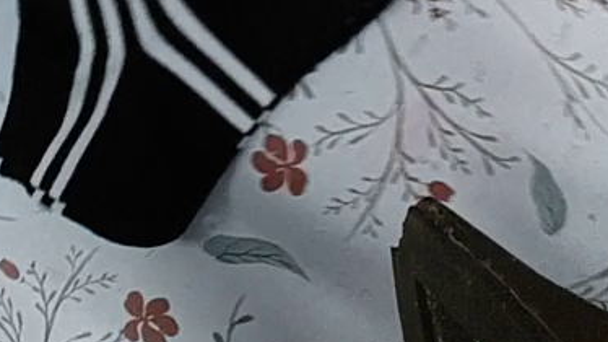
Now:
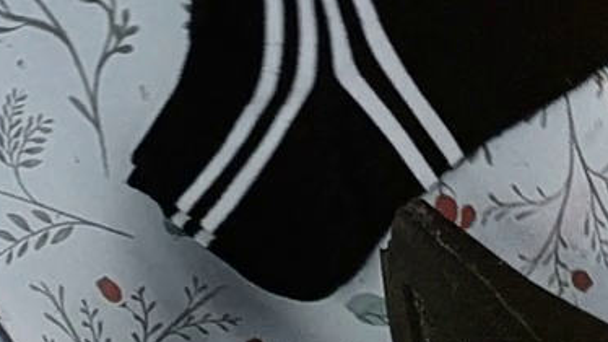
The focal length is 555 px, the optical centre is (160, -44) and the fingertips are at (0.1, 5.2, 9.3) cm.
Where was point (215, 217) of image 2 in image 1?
[58, 186]
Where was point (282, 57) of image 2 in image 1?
[94, 43]
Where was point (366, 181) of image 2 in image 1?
[186, 134]
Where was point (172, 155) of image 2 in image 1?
[22, 143]
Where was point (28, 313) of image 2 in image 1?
out of view
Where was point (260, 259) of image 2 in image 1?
[106, 217]
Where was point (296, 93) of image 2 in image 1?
[111, 70]
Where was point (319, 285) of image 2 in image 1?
[162, 232]
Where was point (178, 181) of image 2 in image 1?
[30, 163]
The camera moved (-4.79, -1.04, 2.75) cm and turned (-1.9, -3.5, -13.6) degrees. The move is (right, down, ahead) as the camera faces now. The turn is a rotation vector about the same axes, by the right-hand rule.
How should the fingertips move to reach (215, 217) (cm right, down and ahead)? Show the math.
Match in image 1: (58, 186)
Lens distortion: too large to triangulate
Depth by eye ≈ 12.7 cm
Right of the camera ≈ 1.4 cm
Down from the camera ≈ 6.5 cm
Offset = (right, down, depth) - fingertips = (1.4, 6.5, 12.7) - (0.1, 5.2, 9.3) = (1.3, 1.3, 3.4) cm
If I closed now, would that point be between the fingertips? no
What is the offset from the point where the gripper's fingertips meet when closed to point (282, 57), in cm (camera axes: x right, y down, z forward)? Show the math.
Match in image 1: (94, 43)
Lens distortion: small
Without the rotation = (94, 43) rotated by (1.9, 3.5, 13.6) degrees = (112, 10)
Shift in x = 112 - 282 = -170 px
Pixels from centre = 112 - 160 = -48 px
Depth = (focal length · move right - pixels from centre · move ahead) / shift = (555 · (-4.79) - (-48) · 2.75) / (-170) = (-2658.45 - (-132)) / (-170) = -2526.45 / (-170) = 14.9 cm
Right of the camera ≈ 3.4 cm
Down from the camera ≈ 2.8 cm
Offset = (right, down, depth) - fingertips = (3.4, 2.8, 14.9) - (0.1, 5.2, 9.3) = (3.3, -2.4, 5.6) cm
If I closed now, would that point be between the fingertips? no
